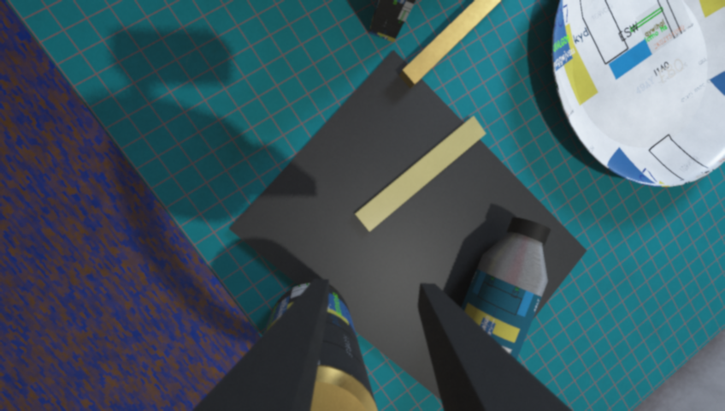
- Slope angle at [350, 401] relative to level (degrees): 0 degrees
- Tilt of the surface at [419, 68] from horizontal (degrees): 0 degrees
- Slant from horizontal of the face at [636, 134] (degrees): 0 degrees
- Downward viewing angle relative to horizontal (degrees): 80 degrees
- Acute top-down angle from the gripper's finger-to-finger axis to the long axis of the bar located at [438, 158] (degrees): 41 degrees
